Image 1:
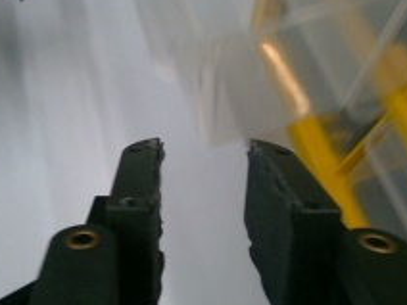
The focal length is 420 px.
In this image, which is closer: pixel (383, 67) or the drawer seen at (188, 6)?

pixel (383, 67)

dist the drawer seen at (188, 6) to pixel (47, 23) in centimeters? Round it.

13 cm

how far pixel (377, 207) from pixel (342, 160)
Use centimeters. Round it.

4 cm

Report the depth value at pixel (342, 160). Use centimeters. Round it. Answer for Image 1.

28 cm

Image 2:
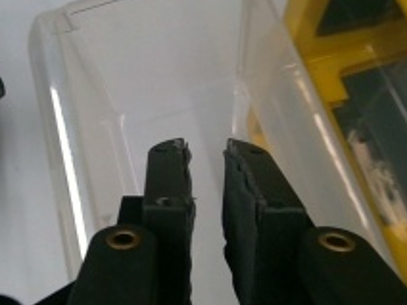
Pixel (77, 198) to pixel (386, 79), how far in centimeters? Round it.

17 cm

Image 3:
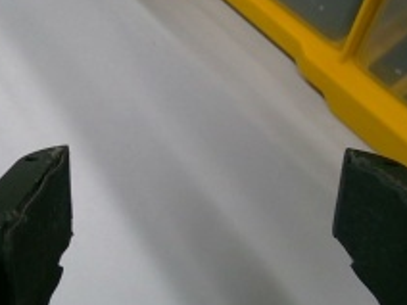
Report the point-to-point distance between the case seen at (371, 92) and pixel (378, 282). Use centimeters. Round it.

15 cm

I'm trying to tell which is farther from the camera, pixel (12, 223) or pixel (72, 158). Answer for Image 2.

pixel (12, 223)

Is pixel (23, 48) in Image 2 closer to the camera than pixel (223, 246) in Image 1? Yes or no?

no

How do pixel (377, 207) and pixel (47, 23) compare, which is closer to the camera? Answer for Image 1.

pixel (377, 207)

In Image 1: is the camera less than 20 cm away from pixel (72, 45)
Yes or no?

no

